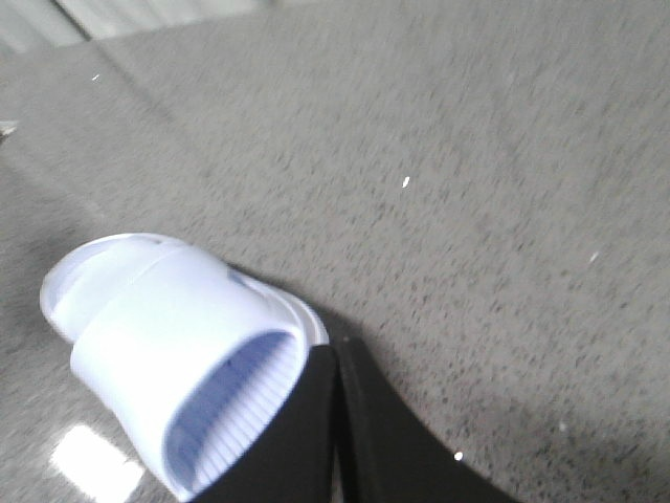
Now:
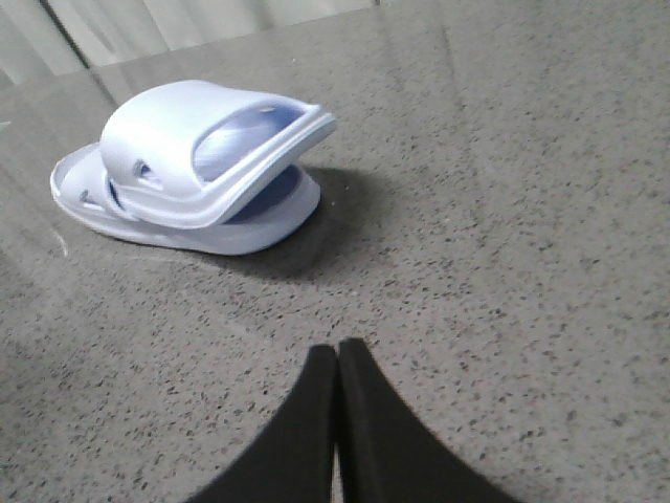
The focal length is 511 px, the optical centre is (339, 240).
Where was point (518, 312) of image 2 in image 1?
out of view
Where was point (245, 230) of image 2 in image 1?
hidden
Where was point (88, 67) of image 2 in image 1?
[89, 39]
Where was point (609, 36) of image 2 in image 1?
out of view
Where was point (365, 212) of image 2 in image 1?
hidden
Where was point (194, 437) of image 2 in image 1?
out of view
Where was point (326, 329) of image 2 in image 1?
out of view
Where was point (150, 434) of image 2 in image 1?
out of view
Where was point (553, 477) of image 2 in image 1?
out of view
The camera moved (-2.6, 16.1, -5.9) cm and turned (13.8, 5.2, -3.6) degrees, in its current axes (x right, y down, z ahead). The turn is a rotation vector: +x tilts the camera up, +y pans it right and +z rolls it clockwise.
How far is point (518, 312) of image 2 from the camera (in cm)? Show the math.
Same point in image 1: out of view, so can't triangulate
Depth by eye ≈ 21.3 cm
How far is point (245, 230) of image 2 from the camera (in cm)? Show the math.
Same point in image 1: hidden, so can't triangulate
Depth by eye ≈ 29.7 cm
